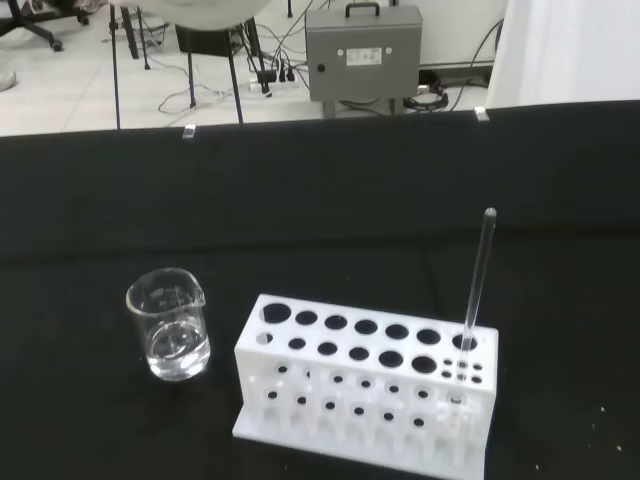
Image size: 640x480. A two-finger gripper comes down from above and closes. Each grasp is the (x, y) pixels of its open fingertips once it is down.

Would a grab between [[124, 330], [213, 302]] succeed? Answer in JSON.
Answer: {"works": true}

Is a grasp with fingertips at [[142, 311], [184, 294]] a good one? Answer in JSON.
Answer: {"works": false, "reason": "too_narrow"}

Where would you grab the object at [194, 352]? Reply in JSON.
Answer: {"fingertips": [[122, 325], [212, 297]]}

